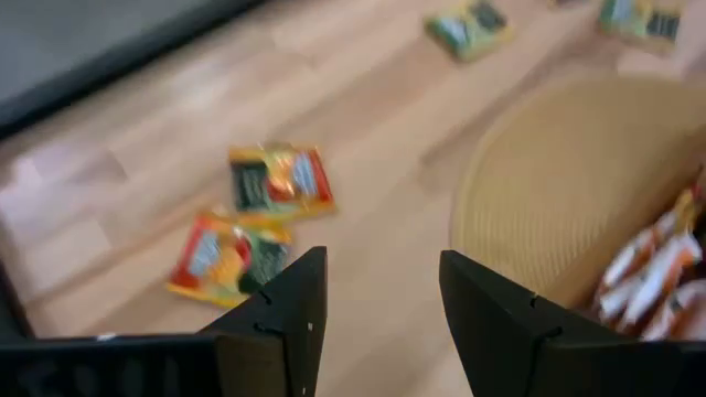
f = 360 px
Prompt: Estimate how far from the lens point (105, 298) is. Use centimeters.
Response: 25.6

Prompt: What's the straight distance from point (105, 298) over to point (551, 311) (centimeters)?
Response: 29.2

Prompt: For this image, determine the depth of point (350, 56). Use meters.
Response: 0.344

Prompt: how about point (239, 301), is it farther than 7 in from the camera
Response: Yep.

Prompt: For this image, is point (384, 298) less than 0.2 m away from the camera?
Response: Nope.

